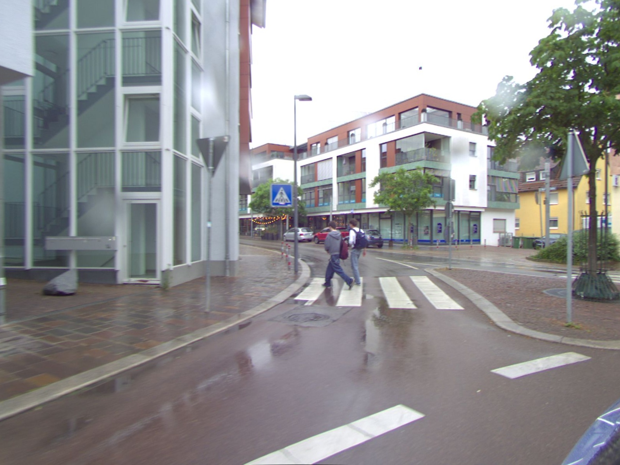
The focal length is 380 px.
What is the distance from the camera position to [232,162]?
12.1m

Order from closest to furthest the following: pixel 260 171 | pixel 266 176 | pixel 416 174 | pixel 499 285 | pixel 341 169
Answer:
pixel 499 285
pixel 416 174
pixel 341 169
pixel 266 176
pixel 260 171

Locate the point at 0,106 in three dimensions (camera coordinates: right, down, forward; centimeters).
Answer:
(-464, -182, 564)

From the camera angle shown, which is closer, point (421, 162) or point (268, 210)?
point (421, 162)

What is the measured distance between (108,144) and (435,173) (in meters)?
27.1

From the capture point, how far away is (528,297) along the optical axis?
317 inches

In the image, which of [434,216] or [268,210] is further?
[268,210]

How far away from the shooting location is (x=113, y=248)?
9452 millimetres

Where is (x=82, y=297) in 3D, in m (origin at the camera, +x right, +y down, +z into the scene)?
(-4.65, 1.28, 7.76)

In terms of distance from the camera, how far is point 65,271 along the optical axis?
26.9 feet

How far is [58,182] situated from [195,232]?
15.8ft

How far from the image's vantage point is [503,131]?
997cm

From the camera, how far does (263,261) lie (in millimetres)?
16902

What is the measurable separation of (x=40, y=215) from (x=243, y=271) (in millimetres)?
6757

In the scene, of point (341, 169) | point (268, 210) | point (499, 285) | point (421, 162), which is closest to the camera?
point (499, 285)

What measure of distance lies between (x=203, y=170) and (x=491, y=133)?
27.7 feet

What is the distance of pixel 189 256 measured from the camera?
1222cm

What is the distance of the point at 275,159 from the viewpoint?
155 feet

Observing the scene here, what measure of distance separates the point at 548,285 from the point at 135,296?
9596 mm

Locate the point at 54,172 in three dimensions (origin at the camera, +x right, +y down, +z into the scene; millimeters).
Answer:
(-8348, -1900, 12356)

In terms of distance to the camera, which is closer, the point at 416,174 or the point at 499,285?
the point at 499,285

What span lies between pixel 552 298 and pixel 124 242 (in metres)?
9.85

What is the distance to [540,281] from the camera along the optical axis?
10.5 metres
